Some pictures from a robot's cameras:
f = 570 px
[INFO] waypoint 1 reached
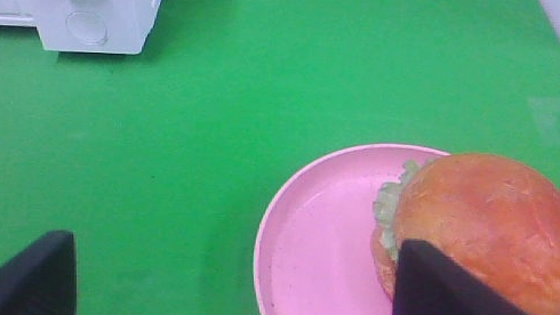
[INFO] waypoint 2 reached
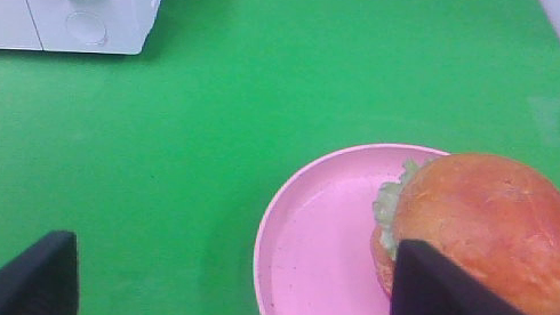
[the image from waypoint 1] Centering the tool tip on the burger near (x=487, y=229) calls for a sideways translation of 0.129 metres to the right.
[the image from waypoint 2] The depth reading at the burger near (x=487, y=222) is 0.296 metres.
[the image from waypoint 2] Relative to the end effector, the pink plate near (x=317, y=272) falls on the right.
